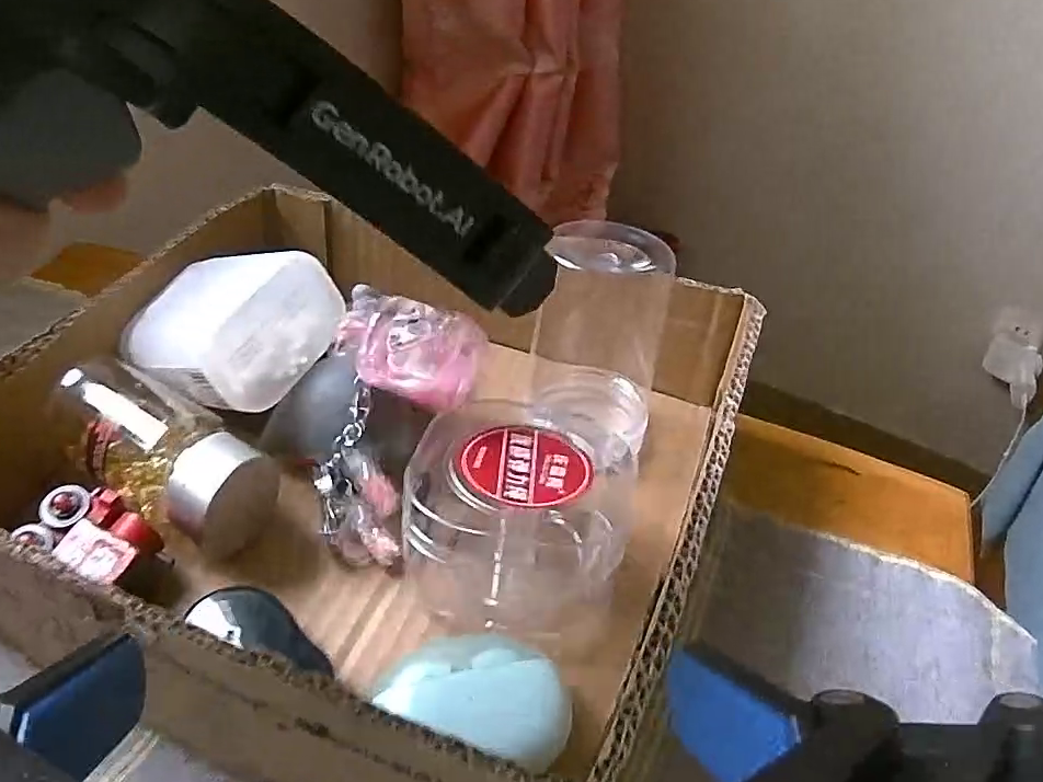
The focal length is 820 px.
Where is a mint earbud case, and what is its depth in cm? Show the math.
Pixel: (476, 696)
Endpoints: (405, 657), (569, 727)
Apparent size = √((569 - 405)² + (727 - 657)²) = 178 px
Actual size ≈ 5.0 cm
Depth = focal length · actual size / apparent size = 820 · 5.0 / 178 = 23.0 cm
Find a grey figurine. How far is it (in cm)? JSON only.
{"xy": [317, 405], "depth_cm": 29.8}
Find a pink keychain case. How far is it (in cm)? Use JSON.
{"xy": [410, 351], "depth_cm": 28.7}
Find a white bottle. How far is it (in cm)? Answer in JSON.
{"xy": [240, 329], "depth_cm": 28.7}
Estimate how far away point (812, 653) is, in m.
0.28
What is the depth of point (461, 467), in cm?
26.5
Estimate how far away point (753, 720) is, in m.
0.11
